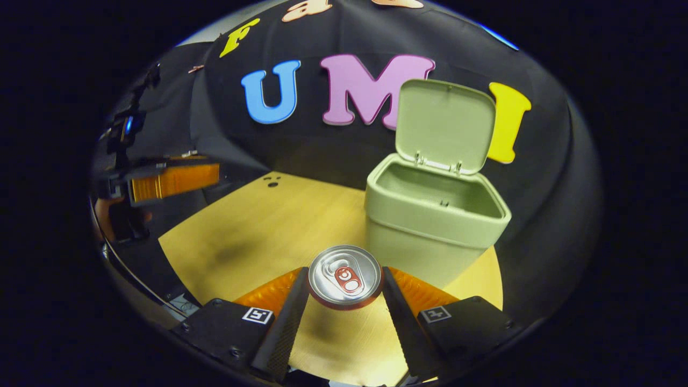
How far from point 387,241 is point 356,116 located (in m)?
0.459

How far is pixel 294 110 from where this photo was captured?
54.6cm

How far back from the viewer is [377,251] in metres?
0.239

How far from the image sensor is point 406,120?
0.291 m

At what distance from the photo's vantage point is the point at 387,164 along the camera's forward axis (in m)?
0.285

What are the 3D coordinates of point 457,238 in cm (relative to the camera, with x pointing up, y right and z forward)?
(-5.0, 12.6, 16.0)

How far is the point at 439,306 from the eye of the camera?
0.199 feet

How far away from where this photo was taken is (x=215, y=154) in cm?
74.2

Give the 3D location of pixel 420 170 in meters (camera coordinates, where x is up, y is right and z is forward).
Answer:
(0.069, 0.156, 0.332)

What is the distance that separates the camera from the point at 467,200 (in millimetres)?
301

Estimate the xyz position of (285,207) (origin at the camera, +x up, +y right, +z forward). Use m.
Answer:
(-0.034, -0.227, 0.628)

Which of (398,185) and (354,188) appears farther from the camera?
(354,188)

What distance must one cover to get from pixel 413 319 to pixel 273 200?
2.265ft

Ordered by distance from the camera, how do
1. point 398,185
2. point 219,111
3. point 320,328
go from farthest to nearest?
point 219,111, point 398,185, point 320,328

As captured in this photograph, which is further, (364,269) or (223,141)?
(223,141)

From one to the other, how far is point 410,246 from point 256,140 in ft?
2.756

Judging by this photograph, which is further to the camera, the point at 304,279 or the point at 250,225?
the point at 250,225

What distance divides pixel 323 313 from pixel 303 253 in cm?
19.6

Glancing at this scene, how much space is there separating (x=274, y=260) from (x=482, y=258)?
614mm

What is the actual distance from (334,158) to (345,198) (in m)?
0.184

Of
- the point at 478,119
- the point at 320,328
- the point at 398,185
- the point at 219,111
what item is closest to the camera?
the point at 478,119

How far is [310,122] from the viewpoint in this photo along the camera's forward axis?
0.571 meters

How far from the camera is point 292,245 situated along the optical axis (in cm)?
45.9
